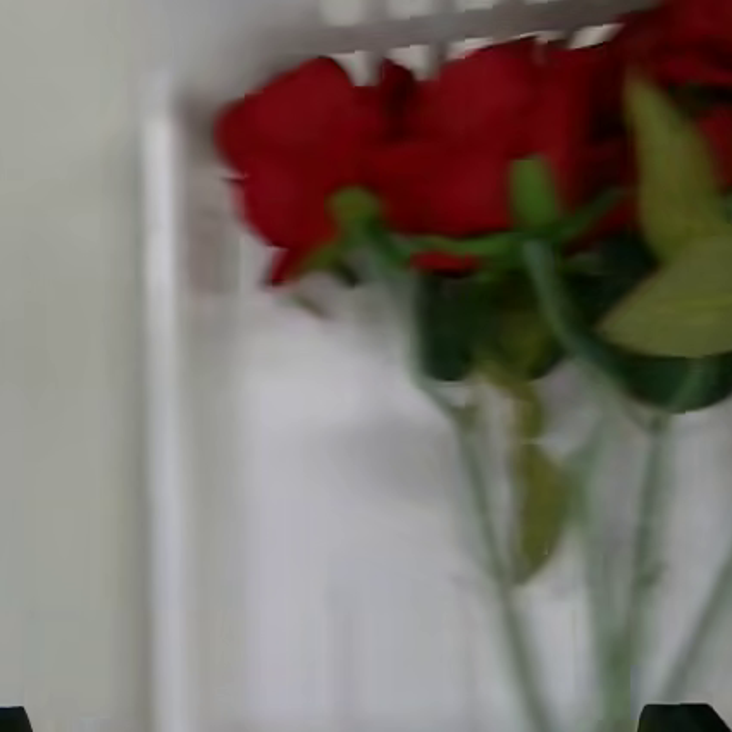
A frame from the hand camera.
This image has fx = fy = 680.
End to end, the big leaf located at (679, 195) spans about 0.05 meters.
